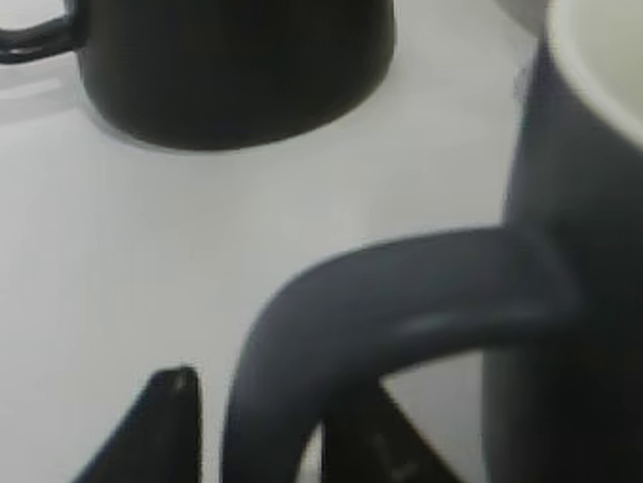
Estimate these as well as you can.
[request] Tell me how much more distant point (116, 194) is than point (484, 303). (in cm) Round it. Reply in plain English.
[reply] by 14 cm
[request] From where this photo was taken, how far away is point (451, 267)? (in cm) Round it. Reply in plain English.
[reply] Approximately 9 cm.
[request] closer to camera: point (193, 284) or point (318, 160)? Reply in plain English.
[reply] Going with point (193, 284).
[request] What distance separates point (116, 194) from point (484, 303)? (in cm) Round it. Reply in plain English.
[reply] ~16 cm
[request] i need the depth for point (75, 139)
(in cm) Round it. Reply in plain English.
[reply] Maybe 25 cm.
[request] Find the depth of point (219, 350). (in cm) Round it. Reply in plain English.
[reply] Maybe 18 cm.
